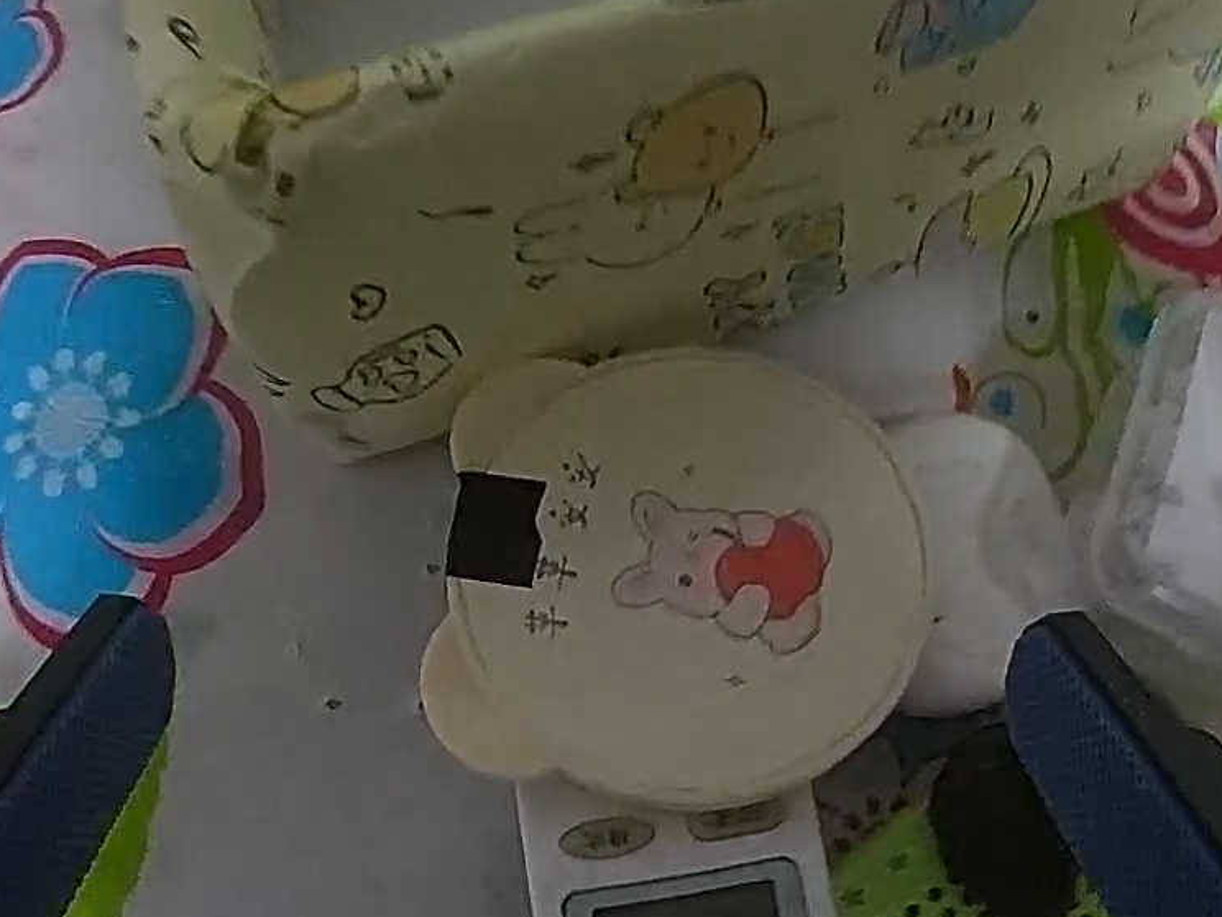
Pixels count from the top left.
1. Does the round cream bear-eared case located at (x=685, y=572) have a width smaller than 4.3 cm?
No
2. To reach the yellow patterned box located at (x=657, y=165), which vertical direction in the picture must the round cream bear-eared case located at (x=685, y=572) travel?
Up
